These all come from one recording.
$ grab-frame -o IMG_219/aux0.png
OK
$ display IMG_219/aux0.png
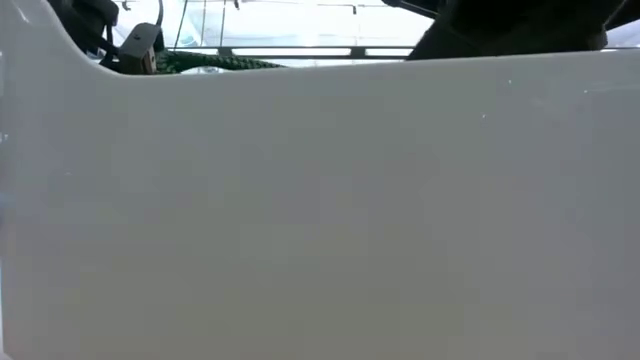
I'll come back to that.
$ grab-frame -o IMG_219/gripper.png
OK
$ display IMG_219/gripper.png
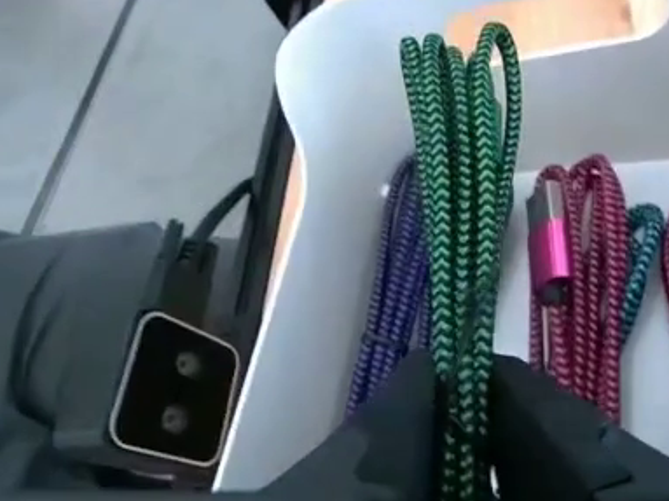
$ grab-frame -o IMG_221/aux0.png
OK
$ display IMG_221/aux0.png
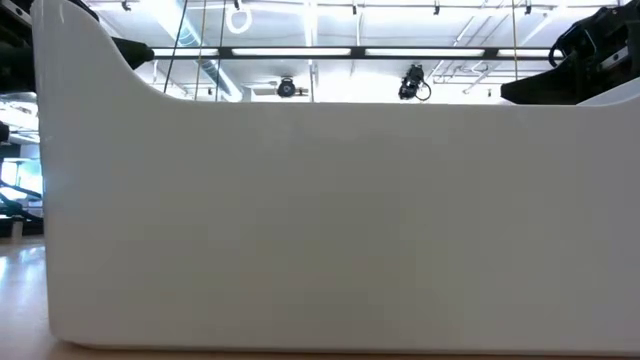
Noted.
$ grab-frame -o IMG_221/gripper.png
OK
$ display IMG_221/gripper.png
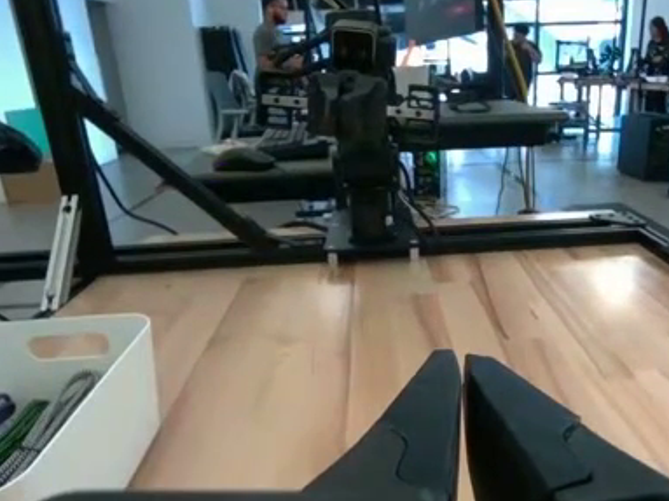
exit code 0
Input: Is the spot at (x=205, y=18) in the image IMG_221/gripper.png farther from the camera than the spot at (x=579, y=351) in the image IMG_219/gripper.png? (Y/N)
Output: Y
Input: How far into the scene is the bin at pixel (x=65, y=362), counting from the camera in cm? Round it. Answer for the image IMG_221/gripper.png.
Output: 46
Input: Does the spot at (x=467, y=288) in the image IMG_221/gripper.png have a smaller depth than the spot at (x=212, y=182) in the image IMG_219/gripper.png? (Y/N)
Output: Y
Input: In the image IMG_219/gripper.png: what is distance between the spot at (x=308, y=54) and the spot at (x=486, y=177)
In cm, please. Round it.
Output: 7
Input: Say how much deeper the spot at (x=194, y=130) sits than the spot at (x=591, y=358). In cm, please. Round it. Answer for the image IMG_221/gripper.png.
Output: 522
